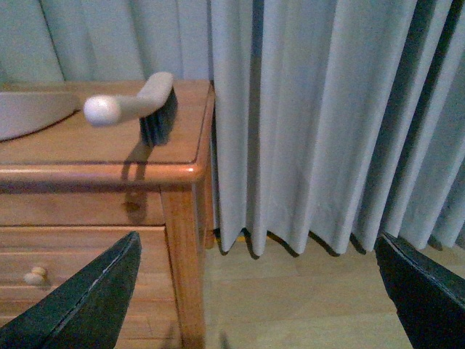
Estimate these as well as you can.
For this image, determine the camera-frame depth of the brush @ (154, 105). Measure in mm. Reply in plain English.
The brush @ (154, 105) sits 322 millimetres from the camera.
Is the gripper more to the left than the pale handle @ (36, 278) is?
no
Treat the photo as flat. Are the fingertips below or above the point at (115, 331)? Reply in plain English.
The fingertips appear above the point at (115, 331) in the photo.
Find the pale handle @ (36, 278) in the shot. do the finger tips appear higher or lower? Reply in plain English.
In the shot, the finger tips appear higher than the pale handle @ (36, 278).
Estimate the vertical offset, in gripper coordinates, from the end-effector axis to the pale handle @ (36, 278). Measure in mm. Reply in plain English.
The up/down offset of the pale handle @ (36, 278) from the tool axis, in the gripper's own frame, is 257 millimetres down.
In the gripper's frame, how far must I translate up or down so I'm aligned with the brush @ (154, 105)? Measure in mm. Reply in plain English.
The up/down offset of the brush @ (154, 105) from the tool axis, in the gripper frame, is 22 millimetres down.
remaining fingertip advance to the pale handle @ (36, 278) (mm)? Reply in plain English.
The approach-axis offset between the TCP and the pale handle @ (36, 278) is 204 millimetres.
